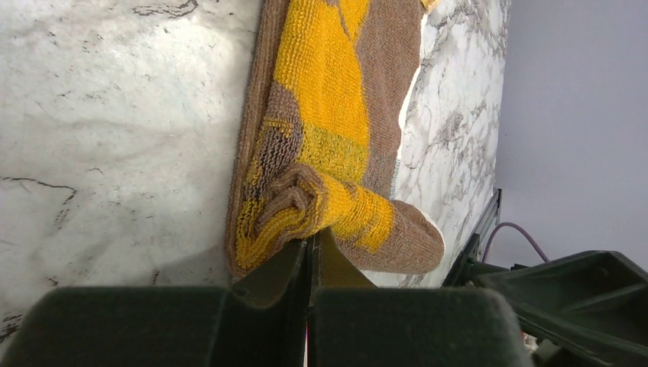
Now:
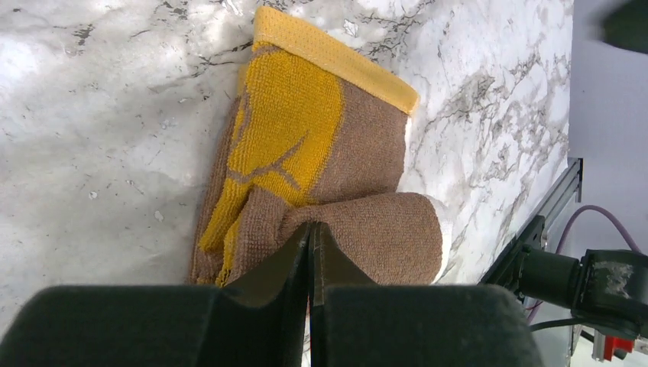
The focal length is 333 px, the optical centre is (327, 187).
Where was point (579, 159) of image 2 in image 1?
[498, 190]
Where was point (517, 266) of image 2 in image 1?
[465, 274]
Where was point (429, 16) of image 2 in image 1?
[436, 61]
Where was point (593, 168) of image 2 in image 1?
[509, 198]
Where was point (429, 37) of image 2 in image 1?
[434, 78]
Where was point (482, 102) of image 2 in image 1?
[455, 135]
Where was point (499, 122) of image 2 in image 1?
[462, 152]
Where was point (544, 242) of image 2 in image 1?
[479, 257]
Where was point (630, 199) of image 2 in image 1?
[533, 224]
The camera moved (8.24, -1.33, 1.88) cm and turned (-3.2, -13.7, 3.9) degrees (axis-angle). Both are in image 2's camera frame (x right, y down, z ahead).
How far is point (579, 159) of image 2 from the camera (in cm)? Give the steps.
In image 1: (498, 190)
Lens distortion: small
Corrected for the turn = (498, 190) rotated by (3.2, 13.7, -3.9) degrees = (615, 153)
Shift in x = 615 - 579 = 36 px
Pixels from centre = 615 - 327 = 288 px
Depth = (focal length · move right - pixels from centre · move ahead) / shift = (333 · 8.24 - 288 · 1.88) / 36 = (2743.92 - 541.44) / 36 = 2202.48 / 36 = 61.2 cm
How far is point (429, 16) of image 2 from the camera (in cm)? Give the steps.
In image 1: (436, 61)
Lens distortion: small
Corrected for the turn = (436, 61) rotated by (3.2, 13.7, -3.9) degrees = (527, 12)
Shift in x = 527 - 429 = 98 px
Pixels from centre = 527 - 327 = 200 px
Depth = (focal length · move right - pixels from centre · move ahead) / shift = (333 · 8.24 - 200 · 1.88) / 98 = (2743.92 - 376) / 98 = 2367.92 / 98 = 24.2 cm
